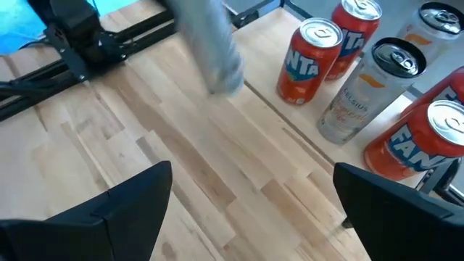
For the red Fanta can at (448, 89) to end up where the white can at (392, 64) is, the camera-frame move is 4.4 in left, 0.5 in up and 2.5 in back.
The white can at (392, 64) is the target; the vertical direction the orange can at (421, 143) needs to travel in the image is up.
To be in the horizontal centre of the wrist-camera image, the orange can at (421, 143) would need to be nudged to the left.
